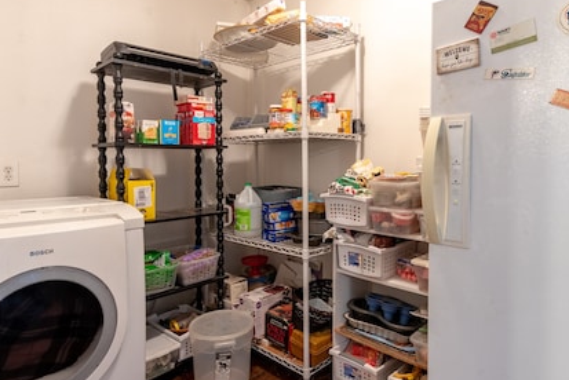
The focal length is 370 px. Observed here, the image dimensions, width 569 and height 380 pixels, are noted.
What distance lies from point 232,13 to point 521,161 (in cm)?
233

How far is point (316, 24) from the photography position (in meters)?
1.77

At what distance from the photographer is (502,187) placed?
816 millimetres

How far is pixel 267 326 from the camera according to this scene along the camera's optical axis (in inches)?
78.6

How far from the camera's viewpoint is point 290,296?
7.16 ft

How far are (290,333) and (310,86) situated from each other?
143cm

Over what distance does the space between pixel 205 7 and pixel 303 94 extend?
120 cm

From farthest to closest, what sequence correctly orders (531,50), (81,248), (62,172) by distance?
(62,172) > (81,248) > (531,50)

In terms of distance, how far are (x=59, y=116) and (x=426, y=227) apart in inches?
73.3

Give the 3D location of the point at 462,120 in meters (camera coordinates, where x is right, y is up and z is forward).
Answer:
(0.44, 0.17, 0.87)

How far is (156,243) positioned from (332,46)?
1.55 meters

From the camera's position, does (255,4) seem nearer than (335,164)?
No

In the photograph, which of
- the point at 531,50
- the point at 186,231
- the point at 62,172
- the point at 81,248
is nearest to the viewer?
the point at 531,50

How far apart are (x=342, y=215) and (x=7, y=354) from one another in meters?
1.27

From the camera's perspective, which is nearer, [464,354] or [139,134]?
[464,354]

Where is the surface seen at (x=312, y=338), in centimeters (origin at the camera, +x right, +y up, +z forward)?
(14, -72, 181)

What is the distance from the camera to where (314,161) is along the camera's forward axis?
222cm

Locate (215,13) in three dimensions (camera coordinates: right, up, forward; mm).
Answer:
(-450, 1184, 2485)

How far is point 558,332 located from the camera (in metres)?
0.74

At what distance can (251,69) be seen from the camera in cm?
267

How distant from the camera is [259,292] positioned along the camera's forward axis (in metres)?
2.13

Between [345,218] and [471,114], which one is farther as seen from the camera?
[345,218]

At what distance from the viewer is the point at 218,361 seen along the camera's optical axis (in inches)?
69.7
